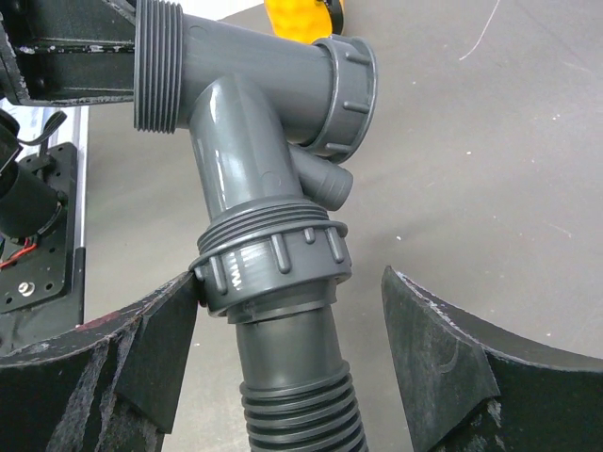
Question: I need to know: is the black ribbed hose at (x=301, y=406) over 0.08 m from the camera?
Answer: yes

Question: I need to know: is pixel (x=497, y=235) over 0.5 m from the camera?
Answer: no

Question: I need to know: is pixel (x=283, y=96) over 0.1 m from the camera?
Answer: yes

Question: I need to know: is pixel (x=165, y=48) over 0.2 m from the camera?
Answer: no

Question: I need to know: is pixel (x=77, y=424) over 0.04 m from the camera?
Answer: yes

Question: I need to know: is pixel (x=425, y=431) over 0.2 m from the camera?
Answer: no

